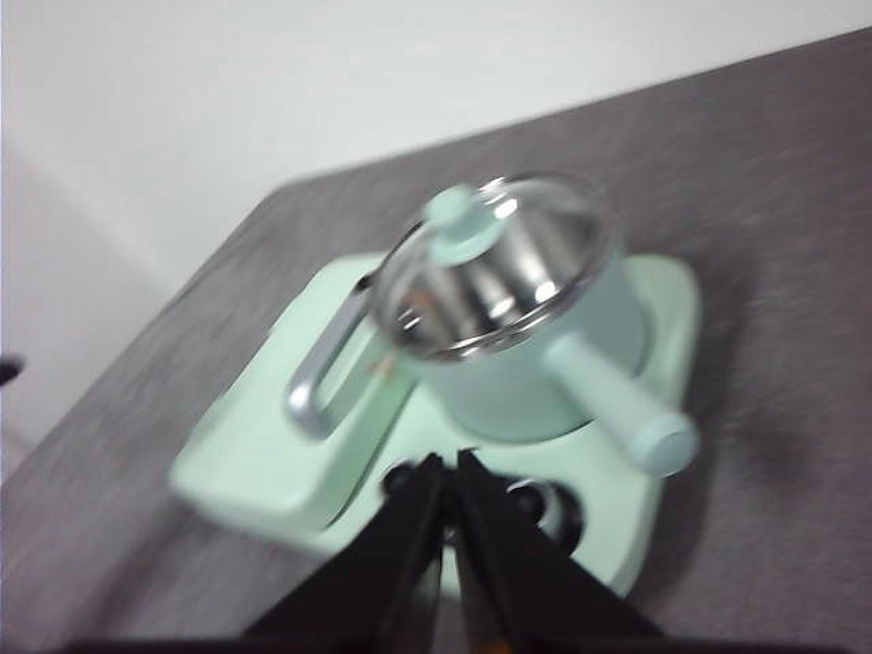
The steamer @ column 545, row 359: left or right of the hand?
right
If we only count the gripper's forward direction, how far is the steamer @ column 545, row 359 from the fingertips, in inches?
~7 in
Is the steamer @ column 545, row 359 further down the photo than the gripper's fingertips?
no
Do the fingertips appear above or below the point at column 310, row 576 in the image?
above
